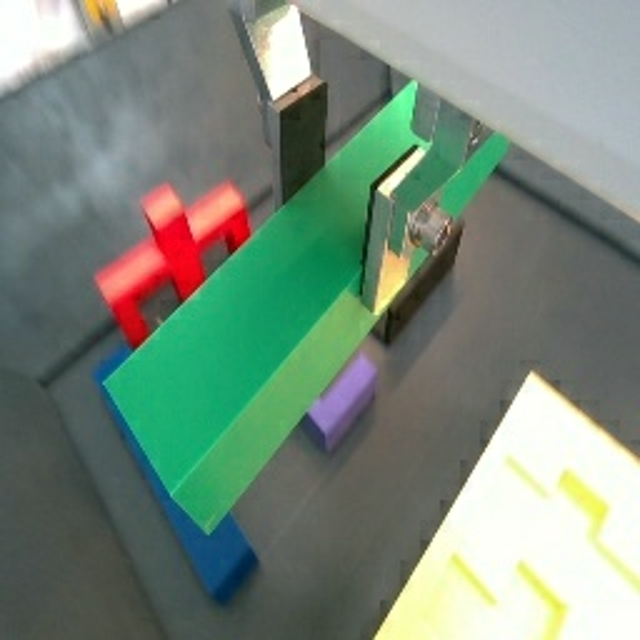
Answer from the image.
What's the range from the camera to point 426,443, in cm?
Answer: 35.6 cm
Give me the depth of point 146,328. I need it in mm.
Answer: 415 mm
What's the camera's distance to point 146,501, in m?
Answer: 0.345 m
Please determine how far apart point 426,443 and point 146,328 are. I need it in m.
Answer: 0.297 m
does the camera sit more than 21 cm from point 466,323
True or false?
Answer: true
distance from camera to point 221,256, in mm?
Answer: 474 mm
